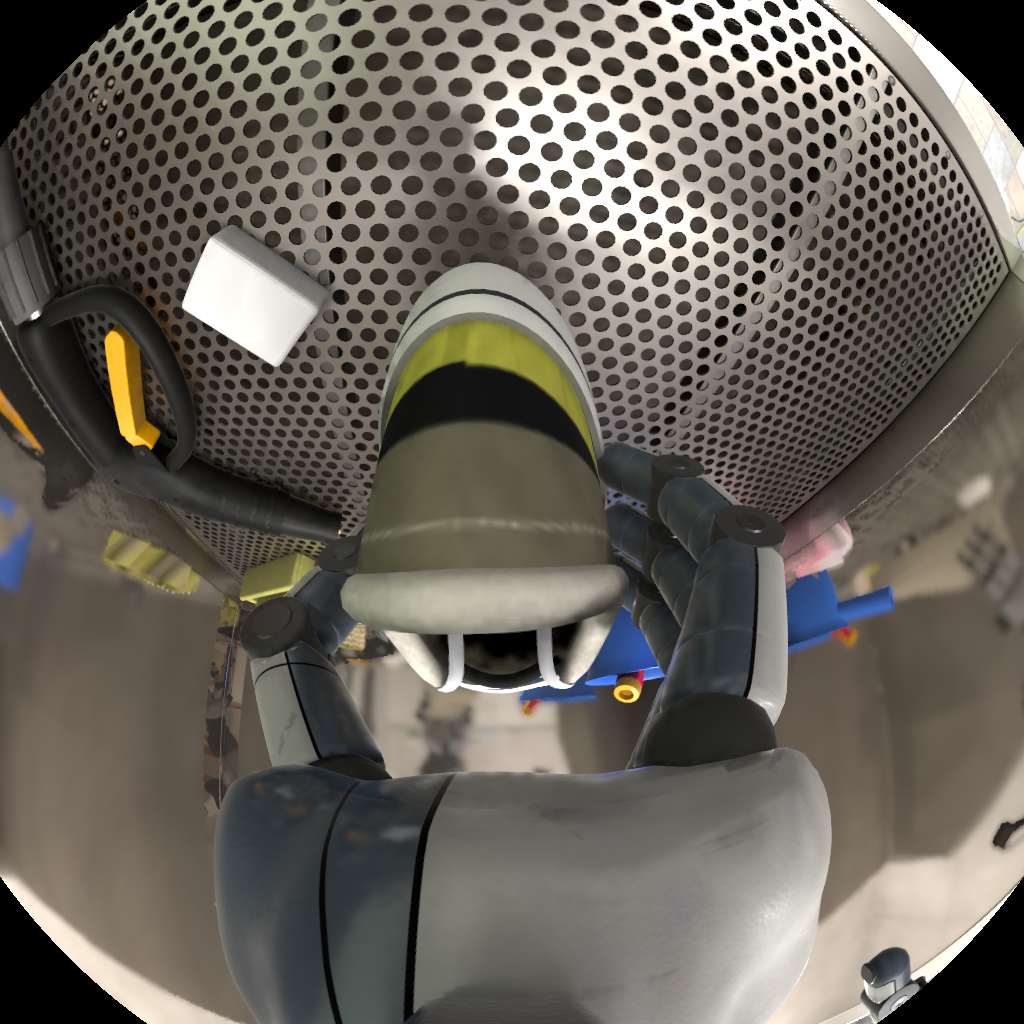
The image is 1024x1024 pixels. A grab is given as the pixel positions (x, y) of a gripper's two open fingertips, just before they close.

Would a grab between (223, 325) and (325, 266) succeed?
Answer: Yes

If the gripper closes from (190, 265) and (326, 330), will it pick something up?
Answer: Yes

